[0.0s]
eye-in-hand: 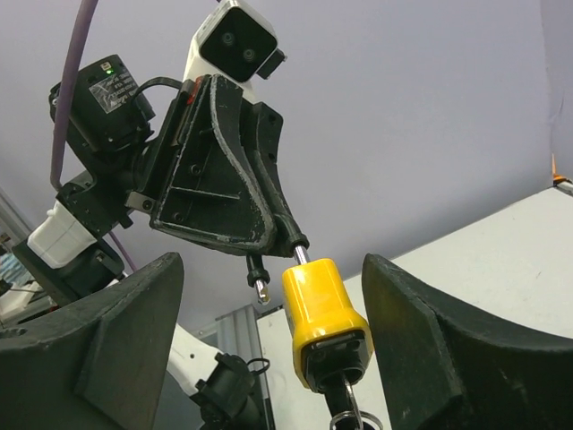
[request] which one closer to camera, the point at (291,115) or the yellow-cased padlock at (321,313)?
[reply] yellow-cased padlock at (321,313)
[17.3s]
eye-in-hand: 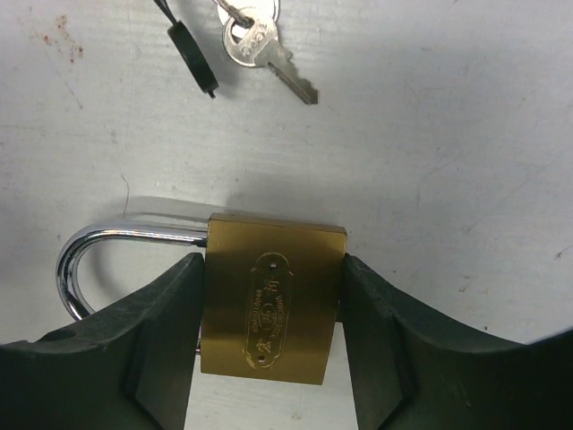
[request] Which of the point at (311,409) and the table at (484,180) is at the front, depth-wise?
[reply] table at (484,180)
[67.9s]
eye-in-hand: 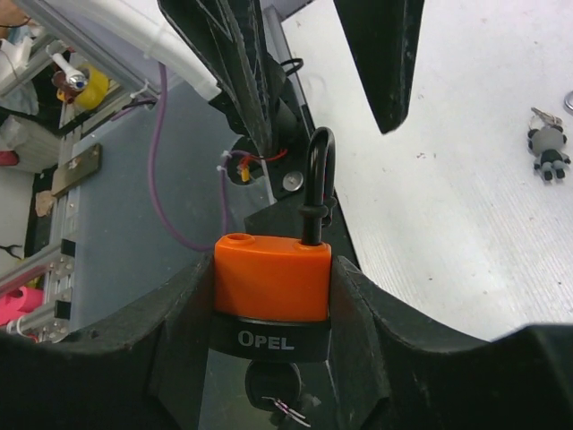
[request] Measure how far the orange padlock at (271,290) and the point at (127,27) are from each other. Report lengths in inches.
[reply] 14.6
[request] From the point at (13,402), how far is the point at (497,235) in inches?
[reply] 16.3
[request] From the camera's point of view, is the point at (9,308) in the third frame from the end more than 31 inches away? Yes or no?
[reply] yes
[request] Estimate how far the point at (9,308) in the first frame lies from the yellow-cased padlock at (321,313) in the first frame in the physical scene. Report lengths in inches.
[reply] 55.8
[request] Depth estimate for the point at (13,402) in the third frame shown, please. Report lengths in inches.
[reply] 1.5
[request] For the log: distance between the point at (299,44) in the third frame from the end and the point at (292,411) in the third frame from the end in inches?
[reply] 24.0
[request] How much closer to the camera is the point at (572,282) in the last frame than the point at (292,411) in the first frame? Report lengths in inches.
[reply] 11.4
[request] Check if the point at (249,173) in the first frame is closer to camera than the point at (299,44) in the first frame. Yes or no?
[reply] yes
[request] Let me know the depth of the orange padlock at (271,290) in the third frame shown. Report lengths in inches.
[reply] 5.2
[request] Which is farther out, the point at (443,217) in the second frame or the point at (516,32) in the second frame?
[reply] point at (443,217) in the second frame
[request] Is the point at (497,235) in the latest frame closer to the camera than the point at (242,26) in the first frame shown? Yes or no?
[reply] no
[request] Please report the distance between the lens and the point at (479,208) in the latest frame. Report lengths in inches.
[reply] 15.7
